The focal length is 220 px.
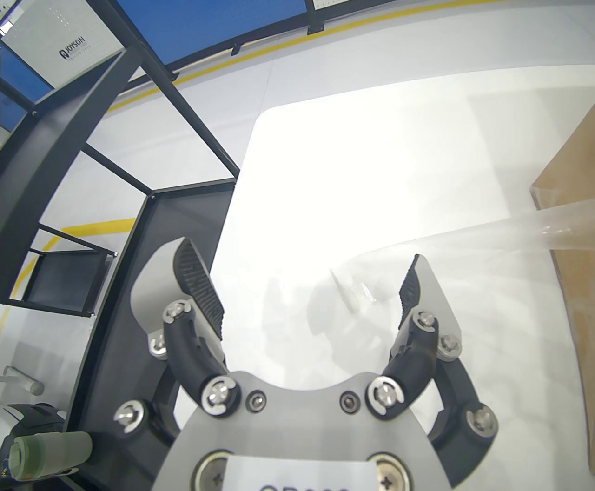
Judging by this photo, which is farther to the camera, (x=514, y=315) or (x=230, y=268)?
(x=230, y=268)

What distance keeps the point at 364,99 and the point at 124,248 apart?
755 millimetres

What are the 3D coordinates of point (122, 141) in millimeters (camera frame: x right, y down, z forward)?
(-1581, -911, 1840)

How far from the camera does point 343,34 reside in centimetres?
158.2

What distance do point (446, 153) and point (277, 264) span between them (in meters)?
0.23

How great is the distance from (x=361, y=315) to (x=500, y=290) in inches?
4.65

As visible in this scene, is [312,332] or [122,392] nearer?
[312,332]

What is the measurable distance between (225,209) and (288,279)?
44.3cm

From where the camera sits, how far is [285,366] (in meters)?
0.21

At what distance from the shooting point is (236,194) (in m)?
0.32

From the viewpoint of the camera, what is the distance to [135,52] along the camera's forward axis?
0.32m

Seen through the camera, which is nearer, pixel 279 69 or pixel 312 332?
pixel 312 332

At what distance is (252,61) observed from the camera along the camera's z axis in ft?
5.88

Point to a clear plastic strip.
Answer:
[465, 240]

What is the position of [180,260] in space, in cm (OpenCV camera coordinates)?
(-5.6, 0.6, 9.9)

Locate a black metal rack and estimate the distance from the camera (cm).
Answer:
[186, 219], 64.6 cm

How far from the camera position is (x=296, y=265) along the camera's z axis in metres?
0.25

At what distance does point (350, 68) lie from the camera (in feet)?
4.52

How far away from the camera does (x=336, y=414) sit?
5.4 centimetres
